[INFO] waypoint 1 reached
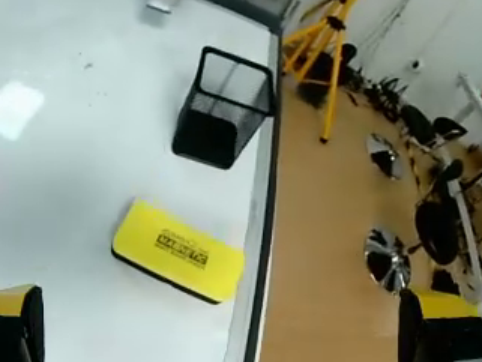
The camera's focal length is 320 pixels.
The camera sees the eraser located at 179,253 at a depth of 250 mm.
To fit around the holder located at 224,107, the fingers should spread 74 mm.
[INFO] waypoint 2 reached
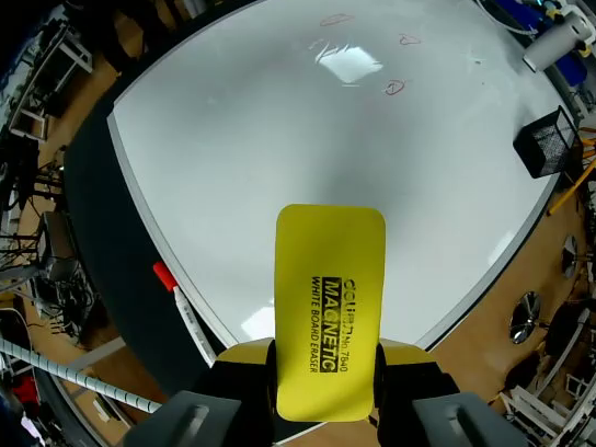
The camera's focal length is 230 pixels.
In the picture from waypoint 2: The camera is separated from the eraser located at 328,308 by 88 mm.
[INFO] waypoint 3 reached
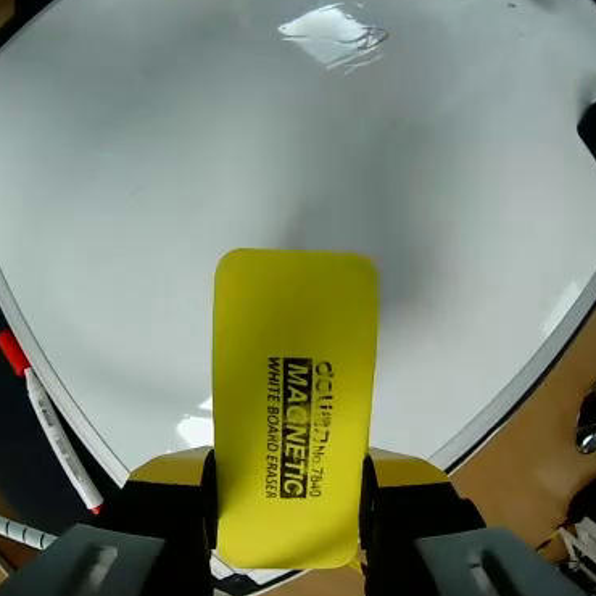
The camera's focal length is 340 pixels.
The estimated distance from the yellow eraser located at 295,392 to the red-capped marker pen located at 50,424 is 214 mm.
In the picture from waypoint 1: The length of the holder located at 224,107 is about 122 mm.
